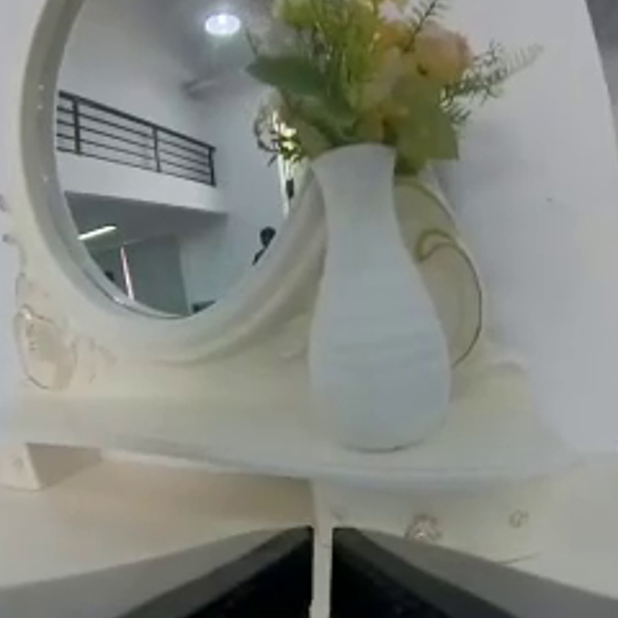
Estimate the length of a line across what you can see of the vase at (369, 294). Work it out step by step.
True span: about 23.5 cm
Edge pixels: (349, 148), (392, 449)
Span in pixels = sqrt((392 - 349)^2 + (449 - 148)^2) = 304 px
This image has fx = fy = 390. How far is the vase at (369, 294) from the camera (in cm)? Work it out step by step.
Depth = focal length * true span / span in pixels = 390 * 23.5 / 304 = 30.1 cm
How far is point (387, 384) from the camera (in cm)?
28.6
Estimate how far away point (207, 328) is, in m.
0.469
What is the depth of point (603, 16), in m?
2.035
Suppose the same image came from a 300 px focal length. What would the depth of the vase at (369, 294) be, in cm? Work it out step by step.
Depth = focal length * true span / span in pixels = 300 * 23.5 / 304 = 23.2 cm
